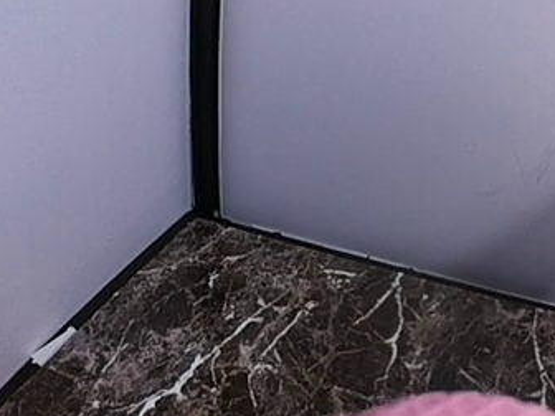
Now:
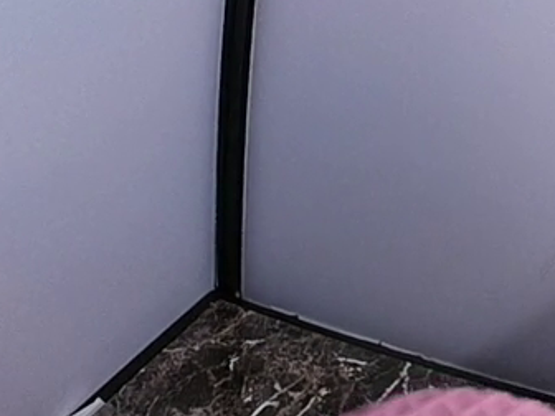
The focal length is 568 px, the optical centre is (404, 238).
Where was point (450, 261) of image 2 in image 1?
[439, 163]
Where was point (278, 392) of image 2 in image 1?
[262, 307]
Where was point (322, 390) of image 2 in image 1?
[309, 303]
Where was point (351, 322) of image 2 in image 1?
[336, 236]
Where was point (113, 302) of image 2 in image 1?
[82, 222]
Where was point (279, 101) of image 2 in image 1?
[253, 3]
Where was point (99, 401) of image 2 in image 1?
[71, 330]
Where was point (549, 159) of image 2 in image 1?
[542, 48]
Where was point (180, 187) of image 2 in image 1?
[151, 98]
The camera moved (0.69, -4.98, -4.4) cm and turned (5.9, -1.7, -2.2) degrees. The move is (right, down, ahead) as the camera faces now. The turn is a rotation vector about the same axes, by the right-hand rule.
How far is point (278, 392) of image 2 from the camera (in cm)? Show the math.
In image 1: (262, 307)
Lens distortion: too large to triangulate
Depth by eye ≈ 65.1 cm
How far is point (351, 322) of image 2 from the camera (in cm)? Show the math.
In image 1: (336, 236)
Lens distortion: small
Corrected for the turn = (336, 236) rotated by (-5.9, 1.7, 2.2) degrees = (352, 292)
Disparity in y = 292 - 322 = -30 px
Pixels from centre = 292 - 238 = 54 px
Depth = (focal length * move down - pixels from centre * move ahead) / disparity = (568 * (-4.98) - 54 * (-4.4)) / (-30) = (-2828.64 - (-237.6)) / (-30) = -2591.04 / (-30) = 86.4 cm
